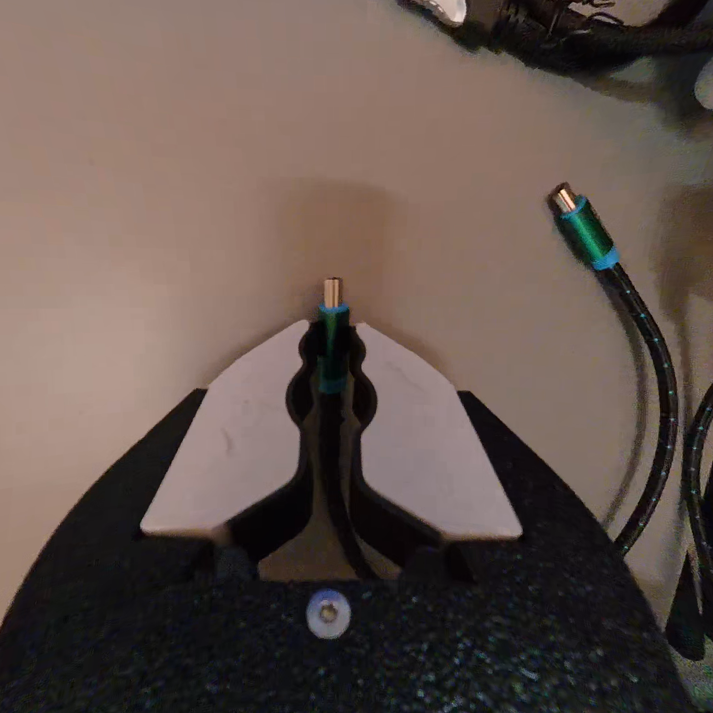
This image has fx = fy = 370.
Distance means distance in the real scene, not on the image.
How far is it from the spot at pixel column 343, row 558 over to the spot at pixel column 523, row 7? Roughly is fine.
=> approx. 23 cm
10 cm — is the spot at pixel column 408, row 504 closer than that to the camera? Return a boolean.
=> true
Of the spot at pixel column 343, row 558 and the spot at pixel column 624, row 251, which has the smaller depth?
=> the spot at pixel column 343, row 558
